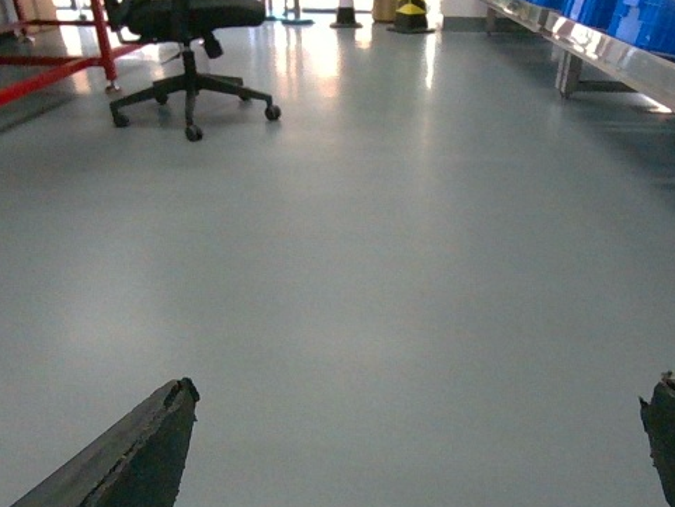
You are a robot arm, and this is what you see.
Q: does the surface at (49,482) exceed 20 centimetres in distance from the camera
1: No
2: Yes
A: 1
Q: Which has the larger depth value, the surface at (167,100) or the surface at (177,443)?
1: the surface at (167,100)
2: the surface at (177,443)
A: 1
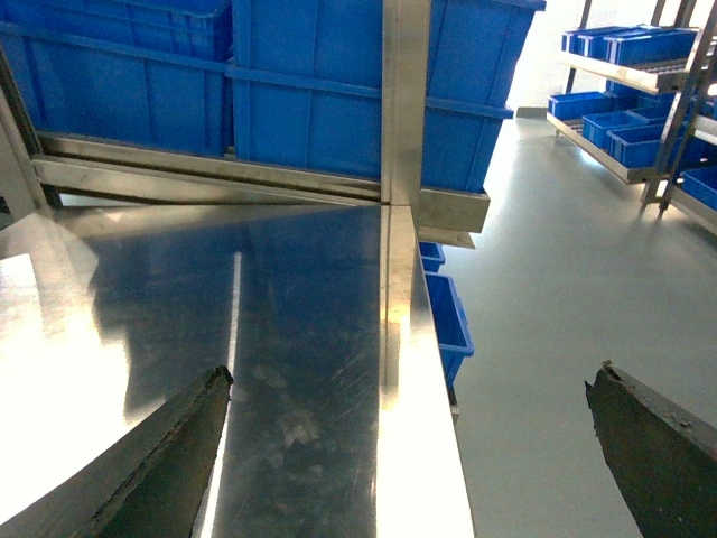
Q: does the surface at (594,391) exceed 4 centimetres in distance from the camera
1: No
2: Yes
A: 2
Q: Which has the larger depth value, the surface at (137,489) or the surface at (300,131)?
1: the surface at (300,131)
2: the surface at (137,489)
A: 1
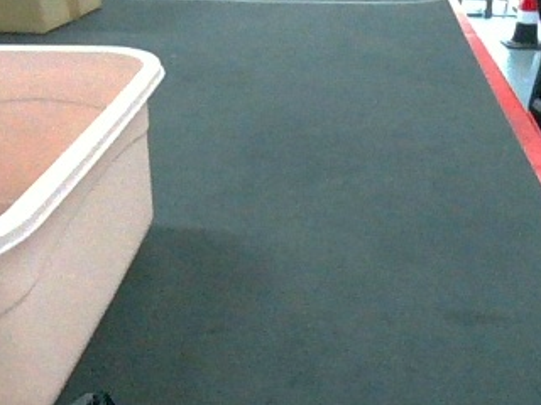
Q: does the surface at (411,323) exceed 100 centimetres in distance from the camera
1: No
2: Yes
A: 1
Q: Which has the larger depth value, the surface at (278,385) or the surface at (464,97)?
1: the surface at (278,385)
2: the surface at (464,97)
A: 2
